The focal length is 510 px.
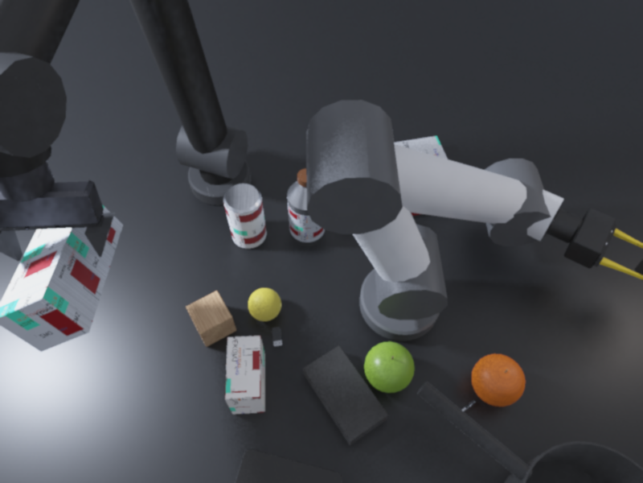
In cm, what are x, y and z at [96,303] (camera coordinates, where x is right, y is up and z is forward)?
(-27.6, -7.5, 62.7)

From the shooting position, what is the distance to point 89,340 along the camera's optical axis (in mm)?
874

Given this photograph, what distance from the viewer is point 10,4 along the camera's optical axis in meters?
0.470

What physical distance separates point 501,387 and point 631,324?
314mm

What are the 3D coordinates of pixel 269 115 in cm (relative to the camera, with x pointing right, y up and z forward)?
(-11.9, 28.9, 117.5)

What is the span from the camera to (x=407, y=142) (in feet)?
3.561

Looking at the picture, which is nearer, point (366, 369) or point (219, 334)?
point (366, 369)

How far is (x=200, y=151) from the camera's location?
934 mm

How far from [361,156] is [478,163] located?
63.5 cm

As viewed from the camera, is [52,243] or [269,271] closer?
[52,243]

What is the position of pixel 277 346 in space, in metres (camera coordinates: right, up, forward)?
(-0.075, -0.179, 0.870)

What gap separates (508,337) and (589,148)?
1.704ft

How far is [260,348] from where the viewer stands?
782 mm

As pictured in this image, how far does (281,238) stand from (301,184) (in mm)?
164

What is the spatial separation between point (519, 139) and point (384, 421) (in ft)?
2.298

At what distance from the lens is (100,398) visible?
2.695ft

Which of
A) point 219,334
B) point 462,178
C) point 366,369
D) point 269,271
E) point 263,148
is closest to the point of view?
point 462,178

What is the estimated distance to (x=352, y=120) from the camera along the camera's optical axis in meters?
0.575

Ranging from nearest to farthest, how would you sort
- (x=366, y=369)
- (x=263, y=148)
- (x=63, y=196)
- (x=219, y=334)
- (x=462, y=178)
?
(x=63, y=196) → (x=462, y=178) → (x=366, y=369) → (x=219, y=334) → (x=263, y=148)

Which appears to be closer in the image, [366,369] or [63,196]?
[63,196]

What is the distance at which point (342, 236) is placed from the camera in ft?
3.269

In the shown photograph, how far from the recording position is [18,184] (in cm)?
53.5

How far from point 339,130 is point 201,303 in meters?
0.424
